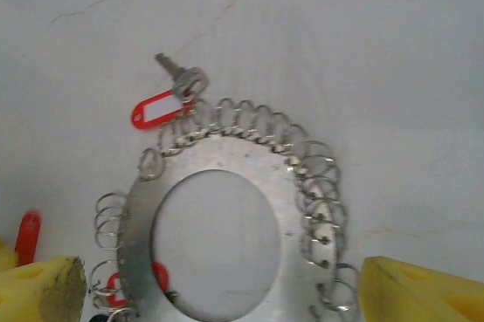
(1) Assuming grippers parked at each side edge of the image and the closer one picks things up, will the right gripper pick up the red tag at (158, 110)?
Solution: no
(2) For a person standing where the camera is and facing the same way, which hand, right or left, is nearer to the red-tagged key at (26, 243)?
Solution: left
(3) Rotate the picture 270 degrees clockwise. Does the red-tagged key at (26, 243) end up above or below the red tag at (158, 110)?
Solution: below
